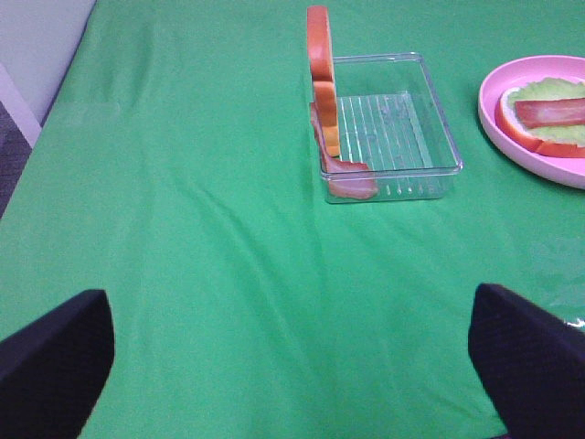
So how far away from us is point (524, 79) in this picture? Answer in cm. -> 55.4 centimetres, roughly.
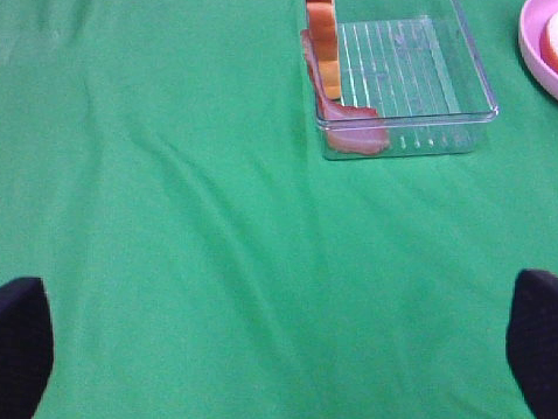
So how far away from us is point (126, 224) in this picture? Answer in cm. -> 42.8 centimetres, roughly.
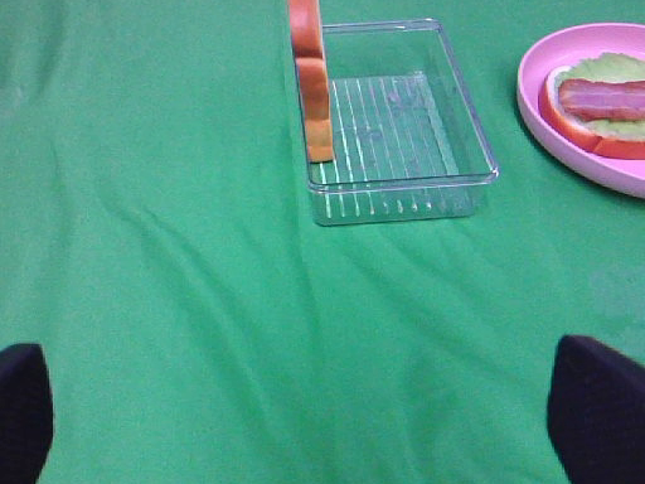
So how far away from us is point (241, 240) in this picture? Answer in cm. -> 45.0 centimetres, roughly.
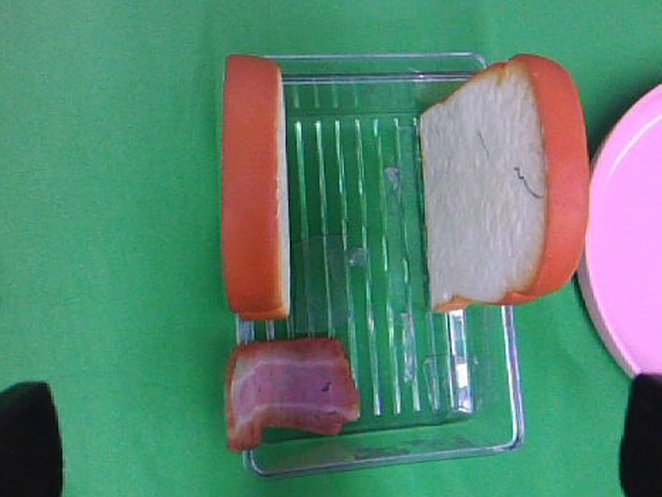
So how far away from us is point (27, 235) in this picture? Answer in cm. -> 35.5 centimetres, roughly.
